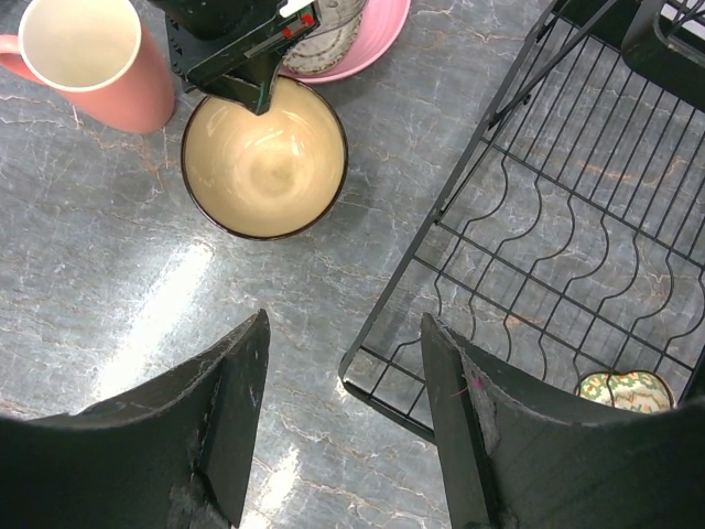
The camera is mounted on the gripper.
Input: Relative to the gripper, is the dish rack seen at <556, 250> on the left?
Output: No.
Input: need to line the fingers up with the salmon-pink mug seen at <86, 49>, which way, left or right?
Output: Pretty sure it's left.
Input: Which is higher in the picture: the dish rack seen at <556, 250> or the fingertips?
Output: The dish rack seen at <556, 250> is higher in the picture.
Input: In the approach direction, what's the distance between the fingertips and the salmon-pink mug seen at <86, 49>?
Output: Approximately 26.1 centimeters.
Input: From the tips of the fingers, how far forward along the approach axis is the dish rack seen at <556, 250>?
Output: Estimated 18.8 centimeters.
